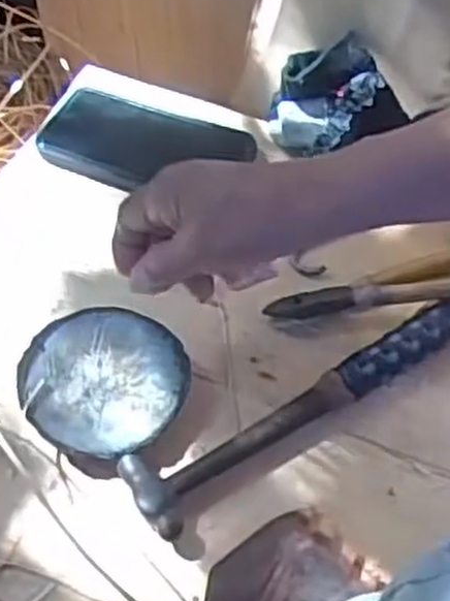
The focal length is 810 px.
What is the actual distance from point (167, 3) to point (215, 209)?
1.604 feet

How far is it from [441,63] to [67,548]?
16.44 inches

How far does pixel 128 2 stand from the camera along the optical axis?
81.8 centimetres

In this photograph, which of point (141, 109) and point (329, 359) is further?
point (141, 109)

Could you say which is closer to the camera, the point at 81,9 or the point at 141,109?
the point at 141,109

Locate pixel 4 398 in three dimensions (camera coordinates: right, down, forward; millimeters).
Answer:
(-135, 59, 501)

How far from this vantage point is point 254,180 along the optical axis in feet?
1.327

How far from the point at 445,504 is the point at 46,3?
633 mm

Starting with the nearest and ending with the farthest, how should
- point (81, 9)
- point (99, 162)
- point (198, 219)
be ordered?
point (198, 219) < point (99, 162) < point (81, 9)

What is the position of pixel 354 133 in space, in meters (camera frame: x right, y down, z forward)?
(0.092, -0.118, 0.569)

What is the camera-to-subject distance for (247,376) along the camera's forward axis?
51.3cm

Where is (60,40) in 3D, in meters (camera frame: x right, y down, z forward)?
(-0.176, -0.277, 0.839)

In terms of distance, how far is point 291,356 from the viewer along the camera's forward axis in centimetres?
52.0

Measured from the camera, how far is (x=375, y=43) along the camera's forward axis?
0.587 m

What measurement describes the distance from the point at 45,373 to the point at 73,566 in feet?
0.358

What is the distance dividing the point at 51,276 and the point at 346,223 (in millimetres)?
232

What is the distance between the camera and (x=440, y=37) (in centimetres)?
58.1

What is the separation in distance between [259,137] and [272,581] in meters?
0.329

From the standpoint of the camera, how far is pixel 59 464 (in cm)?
47.9

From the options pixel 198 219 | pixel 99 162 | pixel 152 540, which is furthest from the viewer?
pixel 99 162

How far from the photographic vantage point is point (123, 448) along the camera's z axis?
18.56 inches

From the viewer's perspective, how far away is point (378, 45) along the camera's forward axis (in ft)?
1.930
